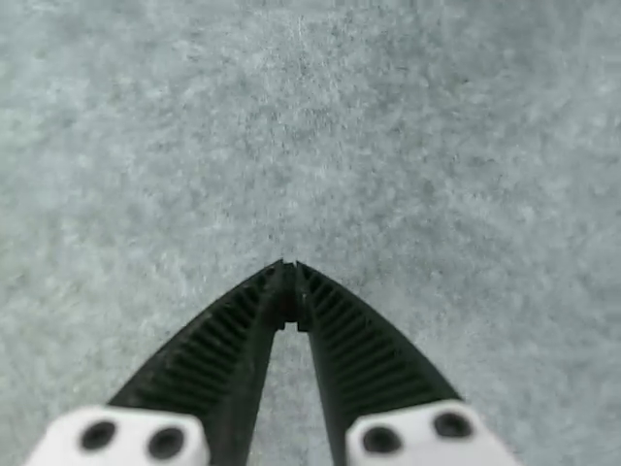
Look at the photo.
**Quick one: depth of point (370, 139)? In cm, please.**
Maybe 18.9 centimeters.

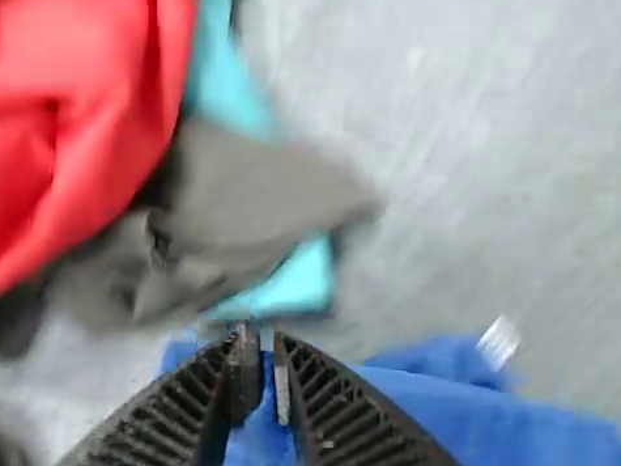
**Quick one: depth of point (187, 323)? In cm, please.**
Maybe 25.0 centimeters.

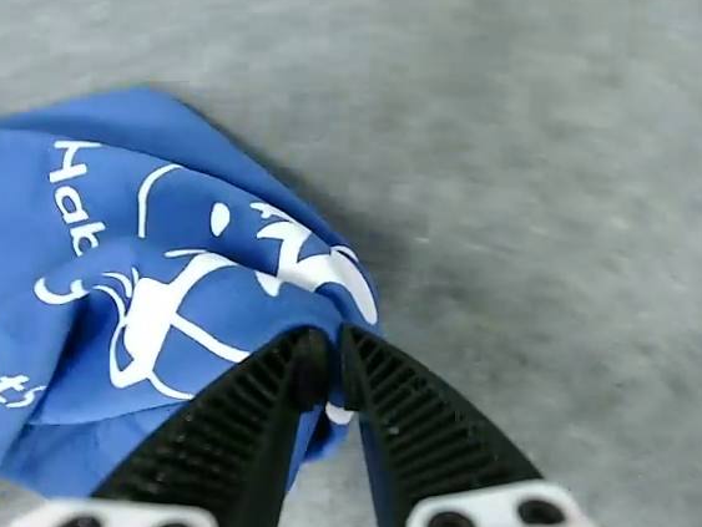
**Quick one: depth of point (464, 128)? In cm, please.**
Maybe 26.2 centimeters.

